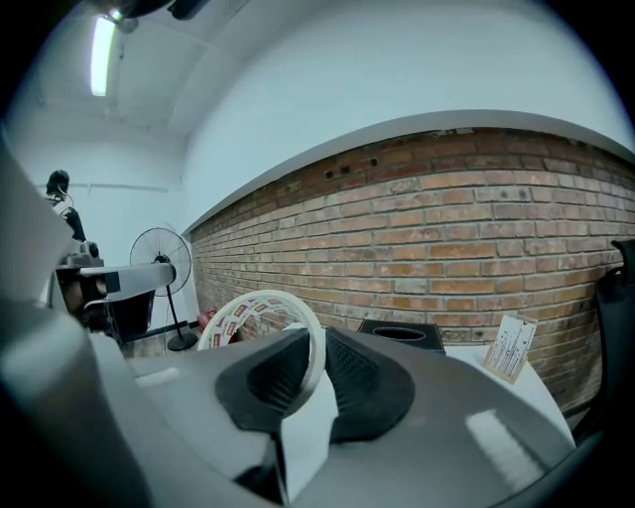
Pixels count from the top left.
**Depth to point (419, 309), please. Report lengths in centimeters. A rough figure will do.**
Looks like 46 centimeters.

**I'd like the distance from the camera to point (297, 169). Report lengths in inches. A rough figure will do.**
That's 26 inches.

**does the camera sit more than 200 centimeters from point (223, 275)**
No

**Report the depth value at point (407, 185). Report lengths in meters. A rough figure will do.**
Estimated at 0.47 meters.

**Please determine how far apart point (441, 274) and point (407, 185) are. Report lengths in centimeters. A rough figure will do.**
I get 34 centimeters.

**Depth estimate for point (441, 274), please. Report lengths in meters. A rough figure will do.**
I'd estimate 0.42 meters.

